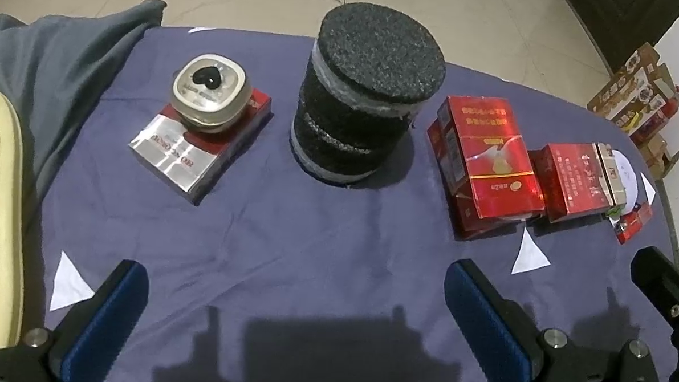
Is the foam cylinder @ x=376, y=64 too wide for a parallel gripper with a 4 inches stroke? No.
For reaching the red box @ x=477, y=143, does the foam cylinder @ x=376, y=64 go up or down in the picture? down
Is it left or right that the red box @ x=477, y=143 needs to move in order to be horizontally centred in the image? left
